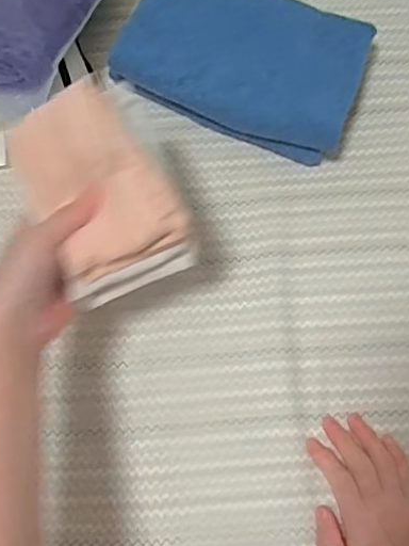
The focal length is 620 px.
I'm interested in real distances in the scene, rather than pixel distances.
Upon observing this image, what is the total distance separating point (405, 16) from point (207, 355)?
415 millimetres

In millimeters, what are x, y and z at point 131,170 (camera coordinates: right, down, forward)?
(-50, -70, 418)

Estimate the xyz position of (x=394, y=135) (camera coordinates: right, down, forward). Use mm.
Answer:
(186, -134, 589)

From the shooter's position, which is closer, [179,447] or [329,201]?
[179,447]

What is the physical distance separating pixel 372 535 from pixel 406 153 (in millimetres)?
340

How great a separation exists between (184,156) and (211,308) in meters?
0.156

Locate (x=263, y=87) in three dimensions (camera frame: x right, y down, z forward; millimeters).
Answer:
(54, -171, 557)

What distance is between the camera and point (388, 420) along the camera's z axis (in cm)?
52.7

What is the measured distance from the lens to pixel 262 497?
0.508 metres

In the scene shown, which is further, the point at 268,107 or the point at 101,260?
the point at 268,107

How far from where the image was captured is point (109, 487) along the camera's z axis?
523mm

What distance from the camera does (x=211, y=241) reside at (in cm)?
57.3

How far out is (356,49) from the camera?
55.3 cm

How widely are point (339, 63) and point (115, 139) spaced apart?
24.5cm

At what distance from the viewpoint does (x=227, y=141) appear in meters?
0.608

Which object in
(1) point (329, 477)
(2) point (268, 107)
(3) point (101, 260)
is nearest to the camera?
(3) point (101, 260)

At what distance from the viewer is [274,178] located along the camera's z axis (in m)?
0.591

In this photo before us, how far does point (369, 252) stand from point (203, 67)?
0.229 m

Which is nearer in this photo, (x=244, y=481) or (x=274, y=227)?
(x=244, y=481)

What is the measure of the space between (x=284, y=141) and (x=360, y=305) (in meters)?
0.166

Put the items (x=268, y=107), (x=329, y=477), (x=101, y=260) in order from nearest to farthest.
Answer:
(x=101, y=260), (x=329, y=477), (x=268, y=107)

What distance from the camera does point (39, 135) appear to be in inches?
16.90

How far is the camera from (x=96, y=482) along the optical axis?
0.526 meters
